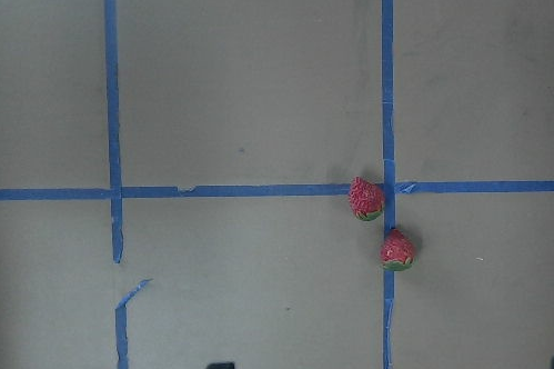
What's the depth of the strawberry located at column 365, row 198 in this frame (mm)?
434
From this photo, how wide is the strawberry located at column 365, row 198 (mm)?
29
